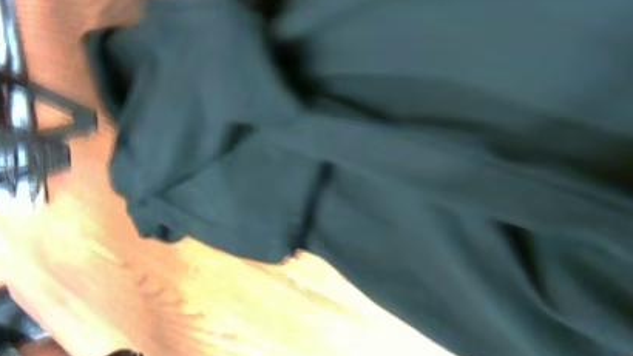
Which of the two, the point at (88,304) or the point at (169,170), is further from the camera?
the point at (88,304)

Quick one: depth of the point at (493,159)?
approx. 194 millimeters

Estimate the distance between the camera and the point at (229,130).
approx. 285 millimeters

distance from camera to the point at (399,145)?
approx. 217 millimeters

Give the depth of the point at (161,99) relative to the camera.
approx. 311 millimeters

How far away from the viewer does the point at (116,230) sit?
approx. 549 millimeters

